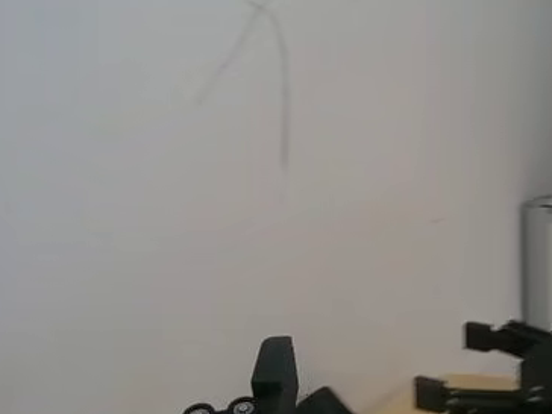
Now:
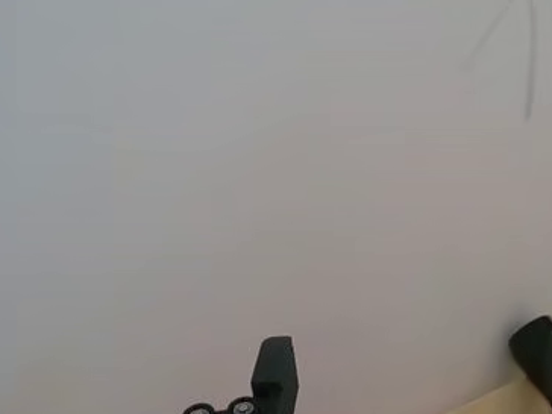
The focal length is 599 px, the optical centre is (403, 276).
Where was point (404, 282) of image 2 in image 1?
[136, 383]
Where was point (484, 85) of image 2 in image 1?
[226, 126]
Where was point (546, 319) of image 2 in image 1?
[327, 390]
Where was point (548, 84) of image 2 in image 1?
[306, 124]
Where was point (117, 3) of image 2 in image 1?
out of view
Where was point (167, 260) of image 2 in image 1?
out of view
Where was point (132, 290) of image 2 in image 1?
out of view
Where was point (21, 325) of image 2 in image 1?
out of view
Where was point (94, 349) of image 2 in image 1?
out of view
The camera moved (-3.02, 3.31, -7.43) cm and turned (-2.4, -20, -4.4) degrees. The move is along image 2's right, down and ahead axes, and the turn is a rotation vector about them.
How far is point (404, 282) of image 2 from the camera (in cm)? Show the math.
Match in image 1: (136, 383)
Lens distortion: small
With the camera's turn undone = (136, 383) rotated by (2.4, 20, 4.4) degrees = (356, 338)
Shift in y = 338 - 282 = 56 px
Pixels from centre = 338 - 276 = 62 px
Depth = (focal length * move down - pixels from centre * move ahead) / shift = (599 * 3.31 - 62 * (-7.43)) / 56 = (1982.69 - (-460.66)) / 56 = 2443.35 / 56 = 43.6 cm
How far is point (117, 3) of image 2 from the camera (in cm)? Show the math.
Match in image 1: out of view, so can't triangulate
Estimated depth ≈ 27.8 cm
